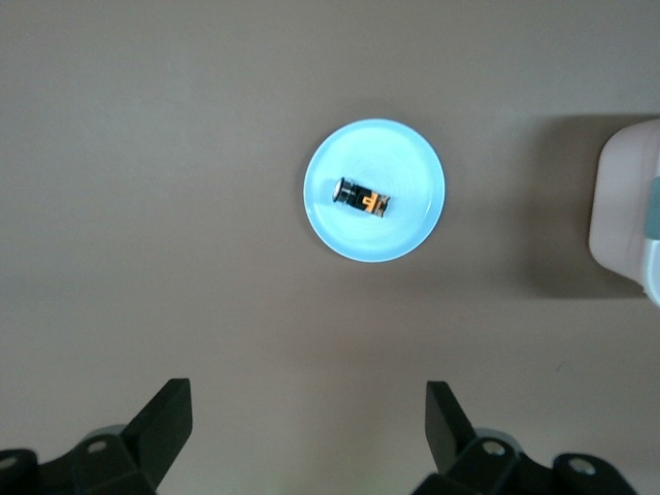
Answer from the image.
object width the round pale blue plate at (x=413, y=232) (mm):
187
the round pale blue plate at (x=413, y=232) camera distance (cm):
54.8
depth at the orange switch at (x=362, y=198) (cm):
50.5
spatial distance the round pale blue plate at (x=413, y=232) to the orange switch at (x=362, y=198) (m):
0.093
